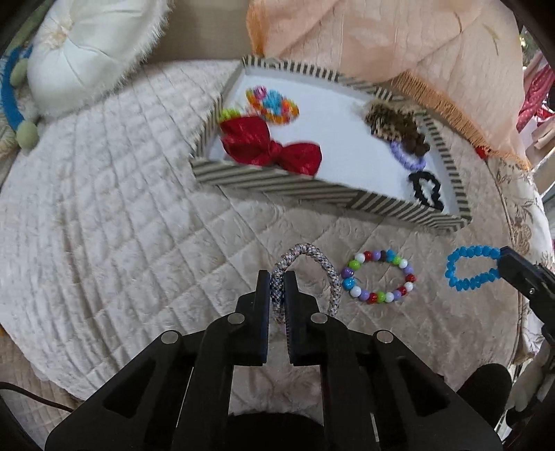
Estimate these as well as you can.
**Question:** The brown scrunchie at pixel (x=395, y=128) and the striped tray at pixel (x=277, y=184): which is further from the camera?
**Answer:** The brown scrunchie.

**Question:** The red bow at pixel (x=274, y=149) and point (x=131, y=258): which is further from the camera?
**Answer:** The red bow at pixel (x=274, y=149).

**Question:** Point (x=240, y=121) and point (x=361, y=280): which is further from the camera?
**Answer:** Point (x=240, y=121).

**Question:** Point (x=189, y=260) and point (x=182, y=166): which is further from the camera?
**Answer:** Point (x=182, y=166).

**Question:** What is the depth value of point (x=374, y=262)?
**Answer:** 7.3 inches.

